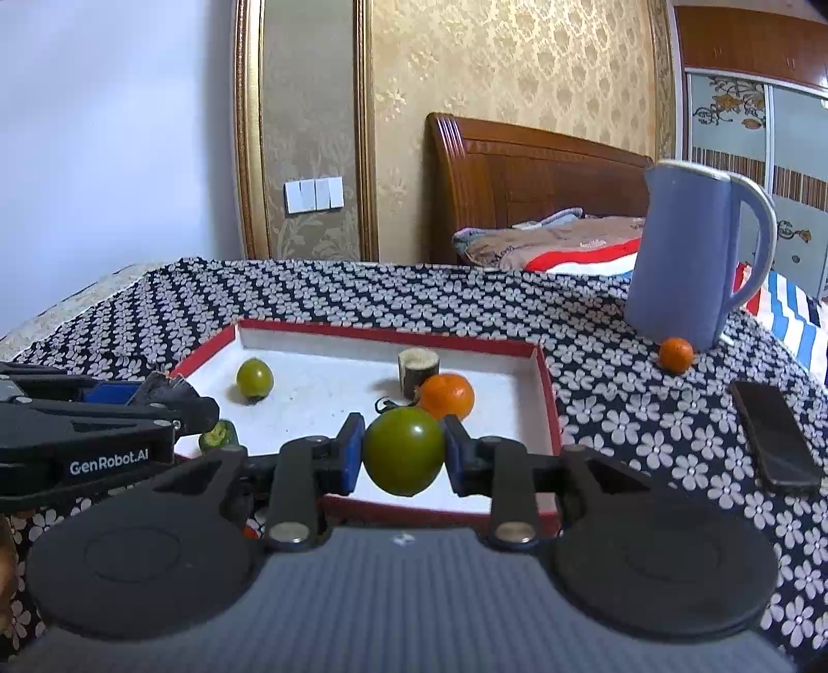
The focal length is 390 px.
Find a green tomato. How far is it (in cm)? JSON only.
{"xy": [403, 447], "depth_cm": 12.1}
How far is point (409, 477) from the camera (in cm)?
12.1
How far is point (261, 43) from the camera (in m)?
0.785
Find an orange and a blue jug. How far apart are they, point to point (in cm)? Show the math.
Orange: pixel (446, 393), depth ≈ 28.7 cm
Blue jug: pixel (682, 295), depth ≈ 38.8 cm
Difference across the image ≈ 32.9 cm
Depth difference = 38.8 - 28.7 = 10.1 cm
Total distance = sqrt(difference across the image^2 + depth difference^2) = sqrt(32.9^2 + 10.1^2) = 34.4 cm
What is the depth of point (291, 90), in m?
0.899
